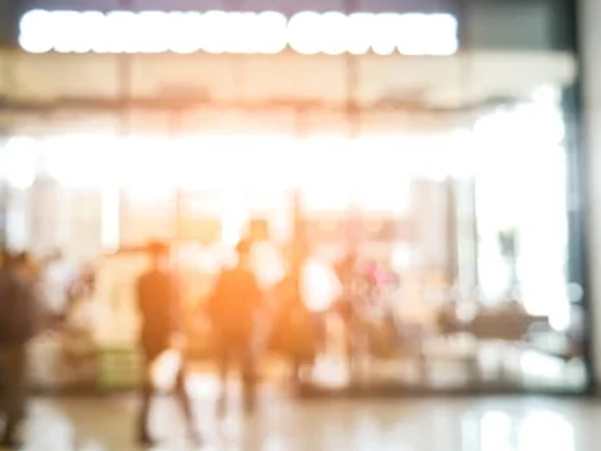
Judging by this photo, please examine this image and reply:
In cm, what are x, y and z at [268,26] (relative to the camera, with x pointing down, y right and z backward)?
(-232, -38, -906)

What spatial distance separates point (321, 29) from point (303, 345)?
3.67 meters

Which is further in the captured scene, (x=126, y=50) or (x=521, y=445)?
(x=126, y=50)

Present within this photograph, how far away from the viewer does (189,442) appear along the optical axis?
6480 millimetres

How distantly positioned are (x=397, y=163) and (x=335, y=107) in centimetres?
98

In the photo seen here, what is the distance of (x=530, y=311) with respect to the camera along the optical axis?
9141 millimetres

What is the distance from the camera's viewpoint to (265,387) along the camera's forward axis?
9068mm

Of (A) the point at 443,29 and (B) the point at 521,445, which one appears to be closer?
(B) the point at 521,445

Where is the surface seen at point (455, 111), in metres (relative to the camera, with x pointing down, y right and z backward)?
(-1.33, 1.80, -9.22)

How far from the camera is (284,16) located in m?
9.10

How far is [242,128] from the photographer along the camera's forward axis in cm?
934

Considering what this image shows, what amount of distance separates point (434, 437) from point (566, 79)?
4.67m

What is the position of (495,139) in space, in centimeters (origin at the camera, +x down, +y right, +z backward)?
(-101, 226, -924)

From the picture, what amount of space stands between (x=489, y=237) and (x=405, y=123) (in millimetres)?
1645

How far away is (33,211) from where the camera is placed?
8.94 meters

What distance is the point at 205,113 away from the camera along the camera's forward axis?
9142 millimetres

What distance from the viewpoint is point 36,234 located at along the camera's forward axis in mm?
8900

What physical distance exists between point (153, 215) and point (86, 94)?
161 cm

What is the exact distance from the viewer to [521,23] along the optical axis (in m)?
9.36

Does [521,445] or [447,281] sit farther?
[447,281]

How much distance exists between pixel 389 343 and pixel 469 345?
92 cm
